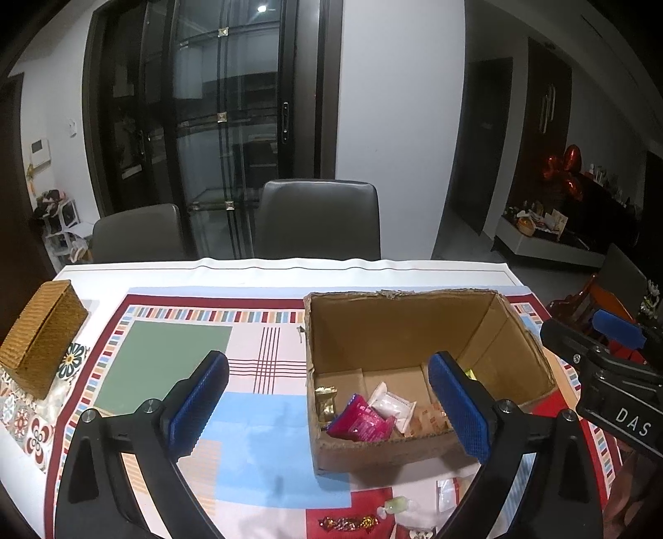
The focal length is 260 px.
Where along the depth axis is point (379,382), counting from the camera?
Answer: 32.0 centimeters.
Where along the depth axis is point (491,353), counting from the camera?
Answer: 26.7 centimeters.
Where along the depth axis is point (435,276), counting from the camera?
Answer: 54.1 centimeters.
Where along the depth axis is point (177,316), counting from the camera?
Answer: 40.9 centimeters.
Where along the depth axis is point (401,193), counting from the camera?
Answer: 117.1 centimeters.
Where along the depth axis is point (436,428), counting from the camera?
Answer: 23.7 centimeters.
